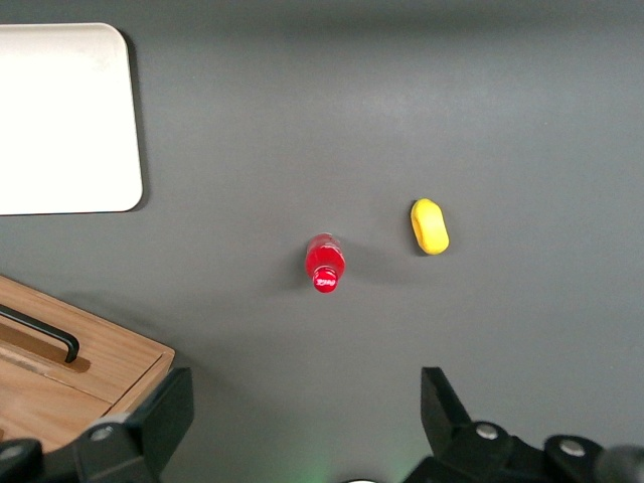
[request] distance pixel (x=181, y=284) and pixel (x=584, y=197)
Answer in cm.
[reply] Estimated: 66.3 cm.
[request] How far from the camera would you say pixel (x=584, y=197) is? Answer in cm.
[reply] Looks like 62.0 cm.
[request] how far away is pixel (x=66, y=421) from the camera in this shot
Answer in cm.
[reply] 46.5 cm or so.
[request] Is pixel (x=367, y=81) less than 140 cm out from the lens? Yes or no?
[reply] yes
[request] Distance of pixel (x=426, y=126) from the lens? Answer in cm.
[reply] I'd estimate 59.3 cm.
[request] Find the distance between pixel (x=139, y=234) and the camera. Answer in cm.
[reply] About 60.7 cm from the camera.
